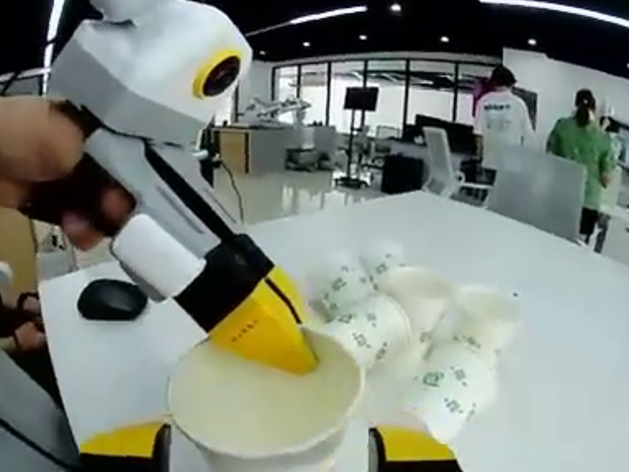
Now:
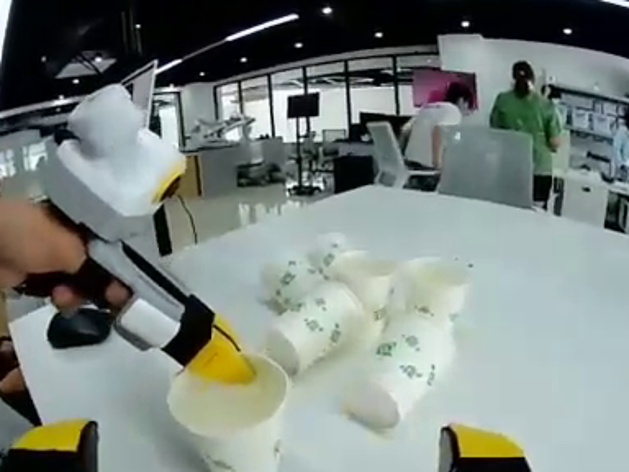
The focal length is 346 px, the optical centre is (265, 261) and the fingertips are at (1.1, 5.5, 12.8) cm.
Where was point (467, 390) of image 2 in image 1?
[499, 430]
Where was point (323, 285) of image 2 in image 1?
[374, 298]
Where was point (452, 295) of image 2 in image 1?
[500, 330]
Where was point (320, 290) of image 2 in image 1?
[371, 303]
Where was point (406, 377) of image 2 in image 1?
[448, 412]
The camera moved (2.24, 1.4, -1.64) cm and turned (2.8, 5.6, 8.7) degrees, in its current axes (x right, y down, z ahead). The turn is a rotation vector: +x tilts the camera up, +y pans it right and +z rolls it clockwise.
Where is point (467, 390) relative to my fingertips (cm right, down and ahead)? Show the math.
Same point in image 1: (499, 430)
Lens distortion: too large to triangulate
Depth by eye ≈ 26.8 cm
Right of the camera ≈ 18.9 cm
Down from the camera ≈ 12.1 cm
From the fingertips = (right, down, depth) - fingertips = (18.9, 12.1, 26.8) - (1.1, 5.5, 12.8) = (17.8, 6.6, 14.0) cm
Would closing now pinch that exact spot? no
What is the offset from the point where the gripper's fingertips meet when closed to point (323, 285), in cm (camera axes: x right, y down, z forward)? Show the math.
Same point in image 1: (374, 298)
Lens distortion: too large to triangulate
Depth by eye ≈ 35.0 cm
Right of the camera = (x - centre x) · depth / focal length = (323 - 265) · 35.0 / 346 = 5.9 cm
Down from the camera = (y - centre y) · depth / focal length = (285 - 261) · 35.0 / 346 = 2.4 cm
From the fingertips = (right, down, depth) - fingertips = (5.9, 2.4, 35.0) - (1.1, 5.5, 12.8) = (4.8, -3.1, 22.2) cm
Would closing now pinch that exact spot? no
